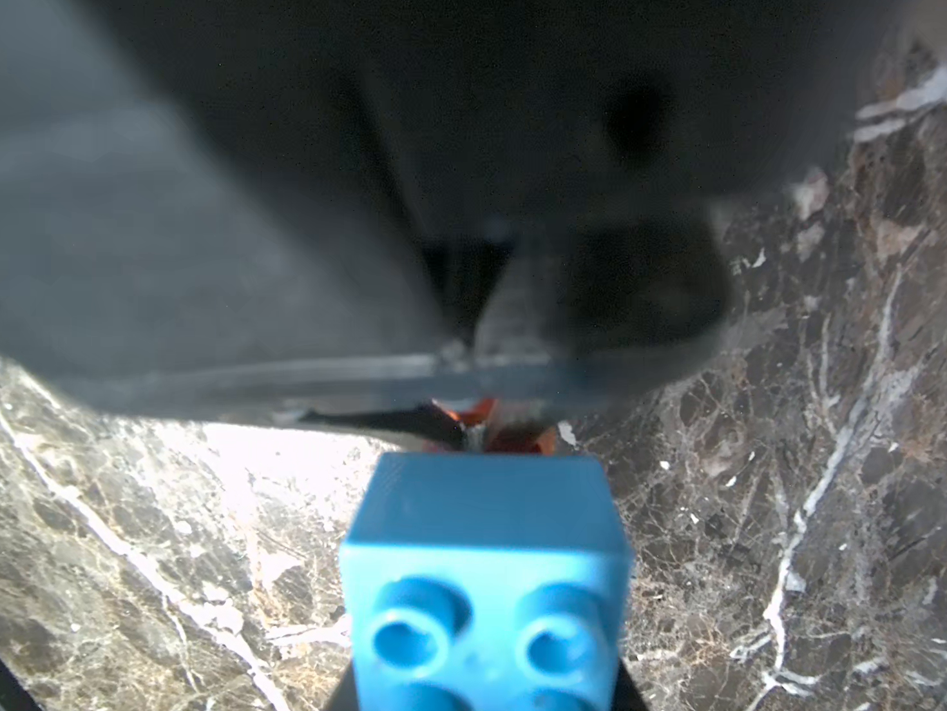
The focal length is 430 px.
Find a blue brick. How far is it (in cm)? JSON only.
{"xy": [486, 550], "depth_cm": 4.7}
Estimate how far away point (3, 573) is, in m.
0.17
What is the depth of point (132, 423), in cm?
14.8
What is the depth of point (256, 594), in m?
0.18
